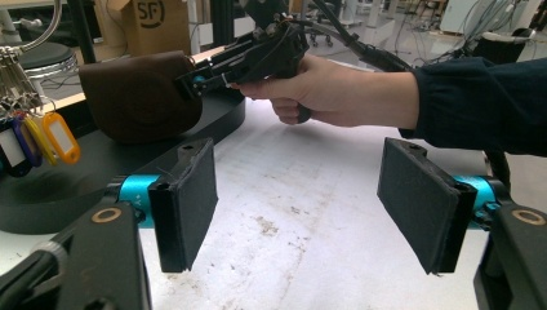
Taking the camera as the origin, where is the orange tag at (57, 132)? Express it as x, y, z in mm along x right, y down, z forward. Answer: -174, -18, 223
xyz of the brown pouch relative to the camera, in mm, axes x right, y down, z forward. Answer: -134, -42, 282
